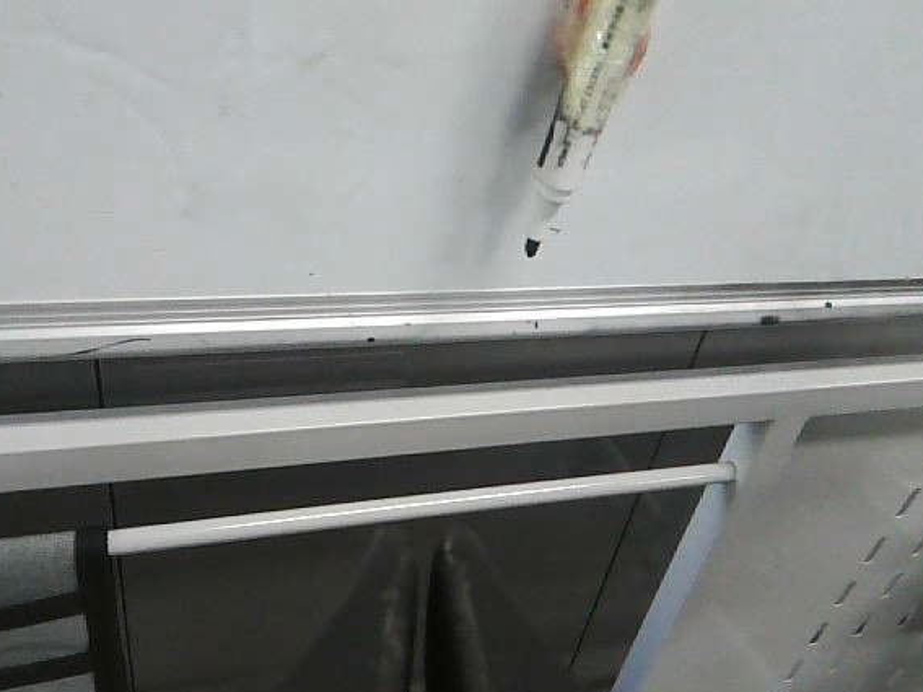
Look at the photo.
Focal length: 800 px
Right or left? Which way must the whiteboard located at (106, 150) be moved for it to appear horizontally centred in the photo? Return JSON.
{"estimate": "right"}
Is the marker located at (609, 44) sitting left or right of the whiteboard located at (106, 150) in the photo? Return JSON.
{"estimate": "right"}
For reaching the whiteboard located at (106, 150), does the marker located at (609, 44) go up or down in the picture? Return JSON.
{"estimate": "down"}
